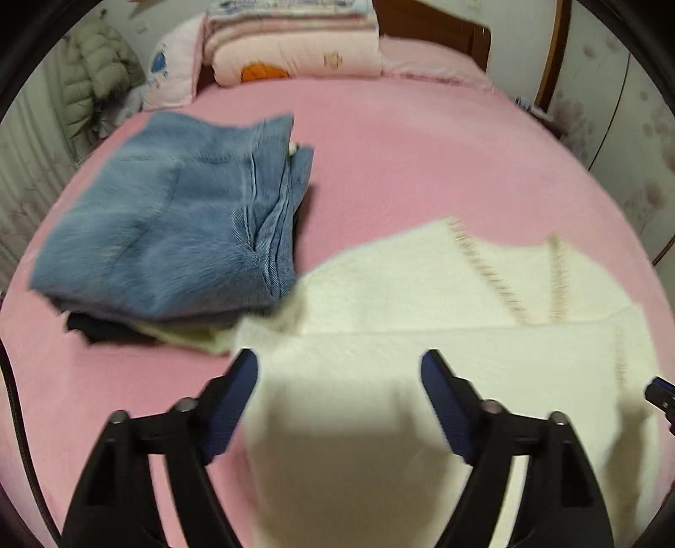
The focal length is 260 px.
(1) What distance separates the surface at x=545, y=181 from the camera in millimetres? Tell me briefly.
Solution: The surface at x=545, y=181 has a depth from the camera of 393 millimetres.
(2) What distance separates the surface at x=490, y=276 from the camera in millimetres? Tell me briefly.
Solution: The surface at x=490, y=276 has a depth from the camera of 225 millimetres.
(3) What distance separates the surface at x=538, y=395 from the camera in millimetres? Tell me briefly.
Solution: The surface at x=538, y=395 has a depth from the camera of 157 millimetres.
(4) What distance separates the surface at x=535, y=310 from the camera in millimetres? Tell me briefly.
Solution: The surface at x=535, y=310 has a depth from the camera of 206 millimetres.
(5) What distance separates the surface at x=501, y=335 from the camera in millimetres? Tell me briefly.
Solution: The surface at x=501, y=335 has a depth from the camera of 190 millimetres.
